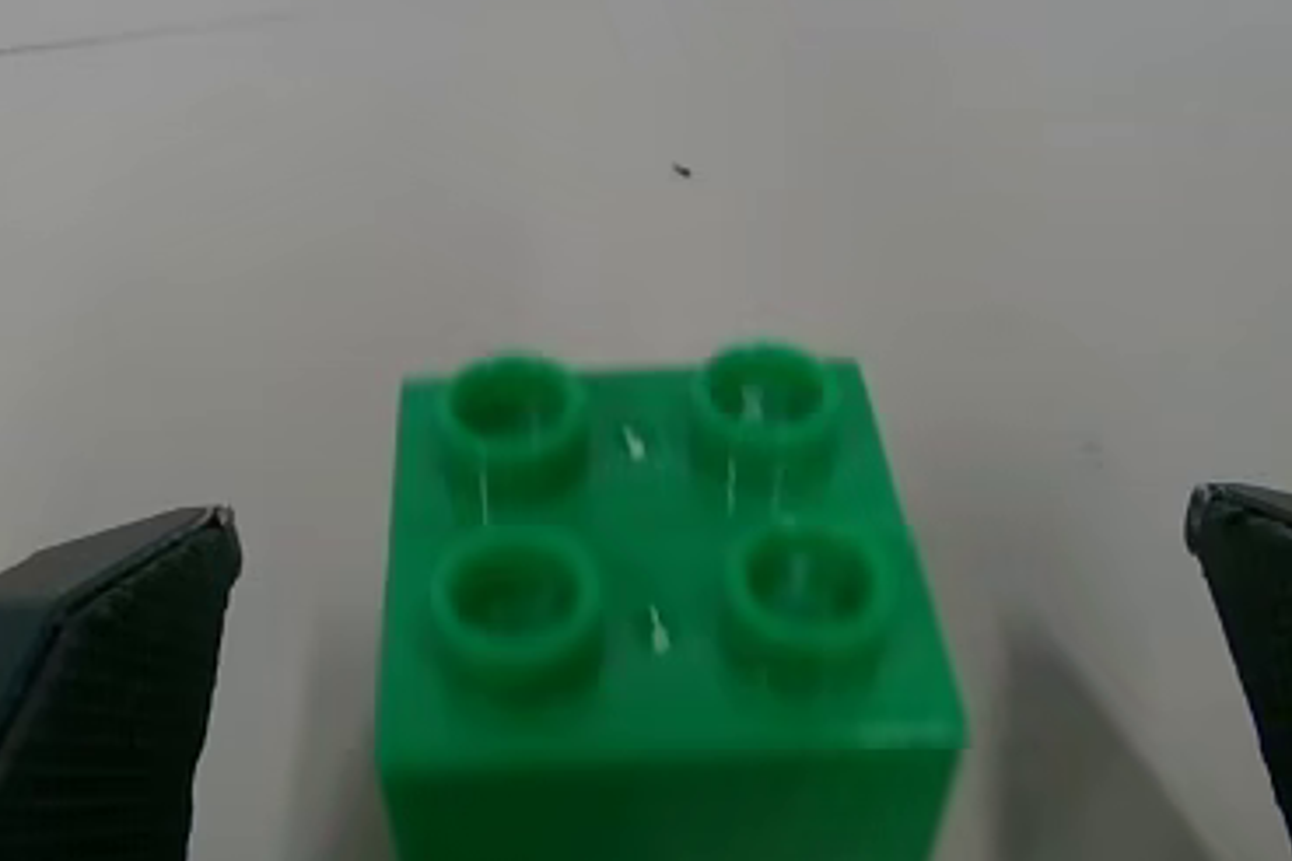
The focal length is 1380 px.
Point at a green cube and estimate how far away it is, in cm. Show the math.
Location: (674, 733)
Endpoints: (380, 713), (954, 688)
Size in the image = sqrt((954 - 380)^2 + (713 - 688)^2) = 575 px
Real size: about 3.3 cm
Distance = focal length * real size / size in the image = 1380 * 3.3 / 575 = 7.9 cm
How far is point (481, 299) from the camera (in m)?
0.160
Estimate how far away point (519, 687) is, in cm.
7.8
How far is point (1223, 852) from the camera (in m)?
0.106
